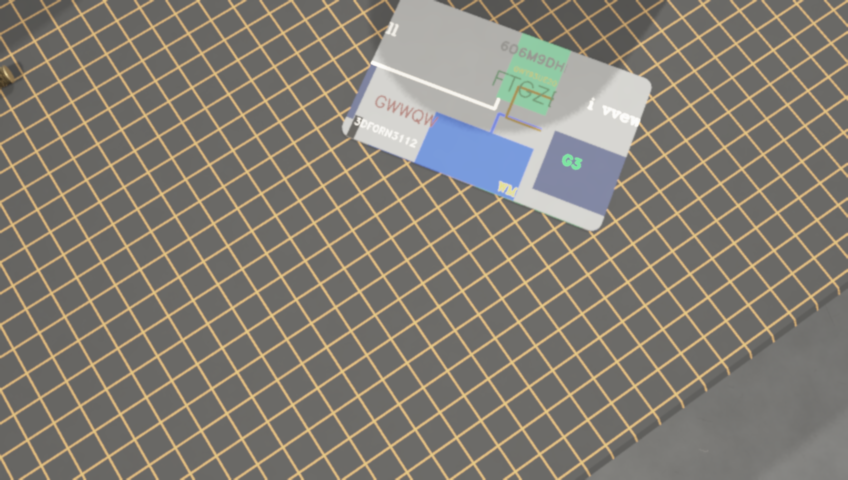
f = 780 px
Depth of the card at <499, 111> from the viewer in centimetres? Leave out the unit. 24.7
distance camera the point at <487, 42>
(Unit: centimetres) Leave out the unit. 25.2
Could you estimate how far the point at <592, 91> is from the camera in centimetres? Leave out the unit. 24.8
